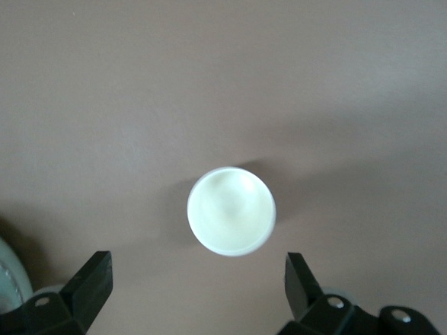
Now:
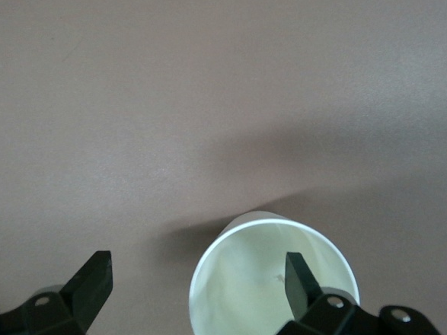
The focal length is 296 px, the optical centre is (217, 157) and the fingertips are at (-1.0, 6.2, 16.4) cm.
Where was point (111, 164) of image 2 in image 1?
[139, 139]
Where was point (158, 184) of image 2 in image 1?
[168, 152]
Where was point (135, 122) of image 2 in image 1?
[154, 112]
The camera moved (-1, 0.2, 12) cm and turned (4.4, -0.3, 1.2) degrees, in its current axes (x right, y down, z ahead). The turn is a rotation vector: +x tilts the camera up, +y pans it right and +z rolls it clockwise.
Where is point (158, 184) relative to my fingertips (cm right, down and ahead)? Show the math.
Same point in image 1: (168, 152)
Lens distortion: small, but the parallax is too slight for a reliable depth
Depth by eye ≈ 22.1 cm
Right of the camera = (x - centre x) × depth / focal length = (158 - 217) × 22.1 / 296 = -4.4 cm
Down from the camera = (y - centre y) × depth / focal length = (184 - 157) × 22.1 / 296 = 2.0 cm
Offset = (right, down, depth) - fingertips = (-4.4, 2.0, 22.1) - (-1.0, 6.2, 16.4) = (-3.4, -4.2, 5.7) cm
Between the fingers? no
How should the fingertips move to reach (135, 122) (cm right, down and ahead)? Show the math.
Same point in image 1: (154, 112)
Lens distortion: small
Corrected for the turn = (154, 112) rotated by (-4.4, 0.3, -1.2) degrees = (155, 136)
Disparity in x = 155 - 135 = 20 px
Pixels from centre = 155 - 217 = -62 px
Depth = (focal length × move right - pixels from centre × move ahead) / disparity = (296 × (-1) - (-62) × 12) / 20 = (-296 - (-744)) / 20 = 448 / 20 = 22.4 cm
Right of the camera = (x - centre x) × depth / focal length = (135 - 217) × 22.4 / 296 = -6.2 cm
Down from the camera = (y - centre y) × depth / focal length = (122 - 157) × 22.4 / 296 = -2.6 cm
Offset = (right, down, depth) - fingertips = (-6.2, -2.6, 22.4) - (-1.0, 6.2, 16.4) = (-5.2, -8.8, 6.0) cm
Between the fingers? no
